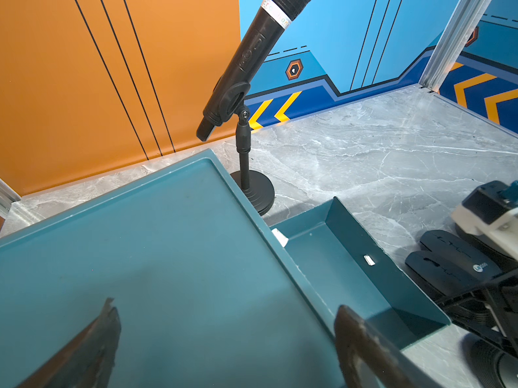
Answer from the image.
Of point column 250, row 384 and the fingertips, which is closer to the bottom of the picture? Point column 250, row 384 is closer to the bottom edge than the fingertips.
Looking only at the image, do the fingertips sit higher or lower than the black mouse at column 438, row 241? The fingertips are lower in the image.
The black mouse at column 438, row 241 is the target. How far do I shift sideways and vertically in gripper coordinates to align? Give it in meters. Move 0.315 m to the right and 0.123 m down.
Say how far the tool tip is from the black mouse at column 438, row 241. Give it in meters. My estimate: 0.394 m.
